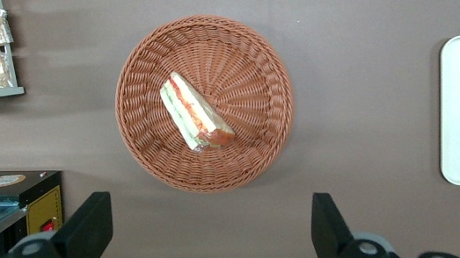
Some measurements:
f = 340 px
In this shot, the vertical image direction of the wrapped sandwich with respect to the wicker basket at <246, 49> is down.
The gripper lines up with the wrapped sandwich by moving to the left.
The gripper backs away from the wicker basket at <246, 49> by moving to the left.
